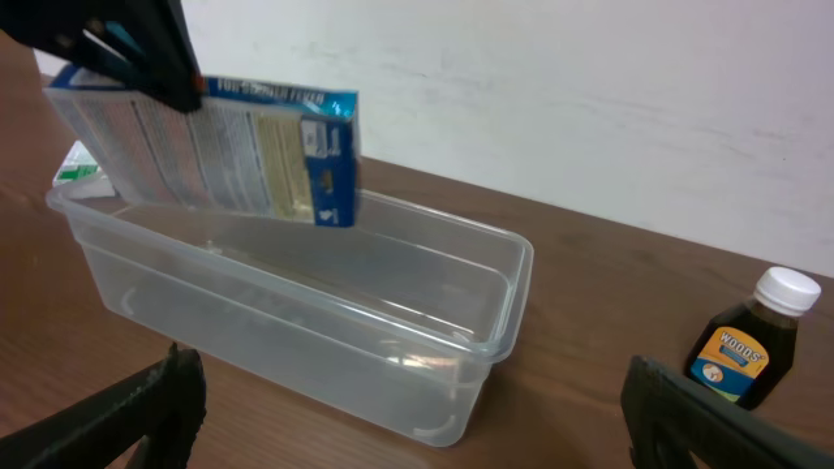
Prompt: Determine if the white cap at <789, 292> sits right or left of the container at <366, 313> in the picture.
Response: right

Prompt: Suppose the gripper extends 26 cm forward. Do the fingertips end up beyond the point level with the white cap at <789, 292>?
Response: yes

Prompt: If the gripper were moved 20 cm forward, would its fingertips pass beyond the container at <366, 313>?
Response: yes

